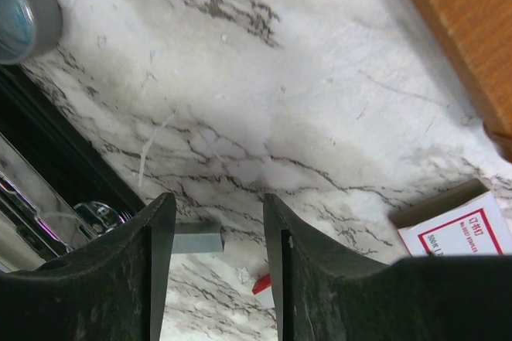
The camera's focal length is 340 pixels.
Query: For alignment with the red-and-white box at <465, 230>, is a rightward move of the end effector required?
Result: Yes
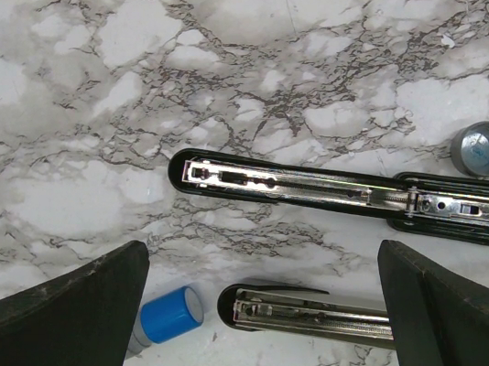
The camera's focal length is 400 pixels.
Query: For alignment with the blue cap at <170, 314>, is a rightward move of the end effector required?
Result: No
